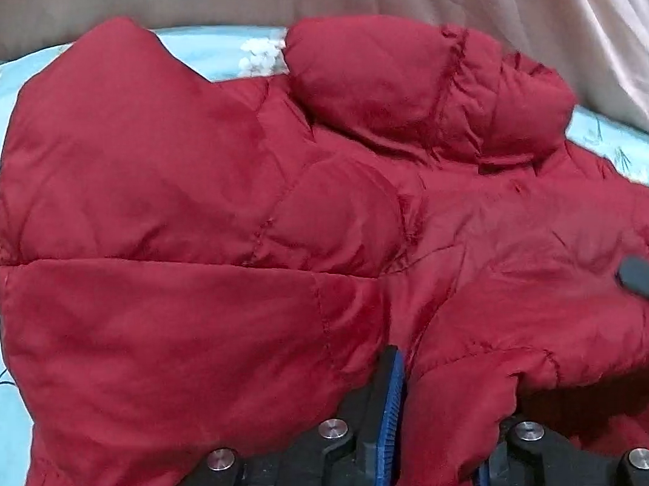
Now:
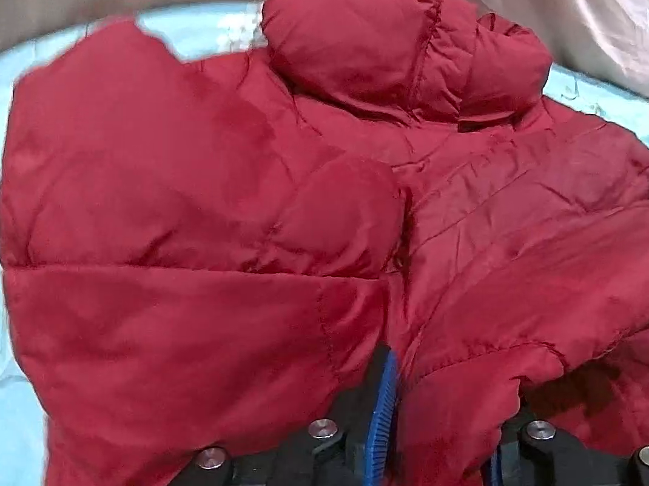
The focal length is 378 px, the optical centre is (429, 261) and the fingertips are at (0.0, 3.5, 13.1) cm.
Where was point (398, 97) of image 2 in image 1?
[419, 135]
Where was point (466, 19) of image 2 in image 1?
[491, 56]
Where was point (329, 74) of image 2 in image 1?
[349, 107]
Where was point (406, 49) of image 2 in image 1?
[428, 85]
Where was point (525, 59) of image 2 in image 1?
[549, 100]
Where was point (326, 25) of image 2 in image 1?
[347, 55]
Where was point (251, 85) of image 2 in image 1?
[269, 111]
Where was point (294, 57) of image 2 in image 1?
[314, 86]
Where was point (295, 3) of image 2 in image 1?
[317, 31]
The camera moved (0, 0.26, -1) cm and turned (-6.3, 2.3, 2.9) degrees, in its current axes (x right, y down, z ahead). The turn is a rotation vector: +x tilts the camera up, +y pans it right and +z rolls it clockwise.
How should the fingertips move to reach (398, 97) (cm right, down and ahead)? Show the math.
Match in image 1: (419, 135)
Lens distortion: small
With the camera's turn undone = (419, 135) rotated by (6.3, -2.3, -2.9) degrees = (395, 88)
Shift in y = 88 - 97 = -9 px, too small to triangulate
Depth by eye ≈ 24.9 cm
Right of the camera ≈ -2.2 cm
Down from the camera ≈ -11.6 cm
Offset = (right, down, depth) - fingertips = (-2.2, -11.6, 24.9) - (0.0, 3.5, 13.1) = (-2.2, -15.1, 11.8) cm
Between the fingers? no
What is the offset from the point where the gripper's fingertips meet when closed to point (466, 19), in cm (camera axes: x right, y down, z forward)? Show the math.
Match in image 1: (491, 56)
Lens distortion: too large to triangulate
Depth by eye ≈ 23.9 cm
Right of the camera ≈ 2.8 cm
Down from the camera ≈ -18.2 cm
Offset = (right, down, depth) - fingertips = (2.8, -18.2, 23.9) - (0.0, 3.5, 13.1) = (2.8, -21.7, 10.8) cm
Between the fingers? no
